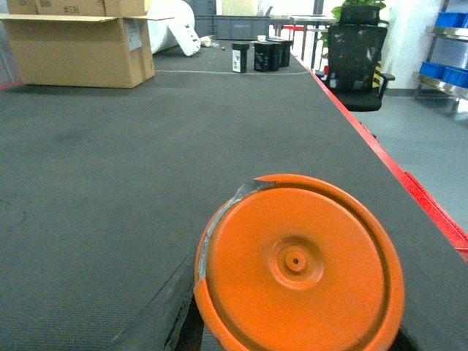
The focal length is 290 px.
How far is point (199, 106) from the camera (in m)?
0.972
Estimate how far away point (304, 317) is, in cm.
6.3
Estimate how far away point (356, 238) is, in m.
0.066
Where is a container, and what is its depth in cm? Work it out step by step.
Position in the image: (297, 268)
Endpoints: (195, 262), (398, 262)
Span in pixels = 398 - 195 = 203 px
True span ≈ 4.6 cm
Distance = focal length * true span / span in pixels = 290 * 4.6 / 203 = 6.6 cm
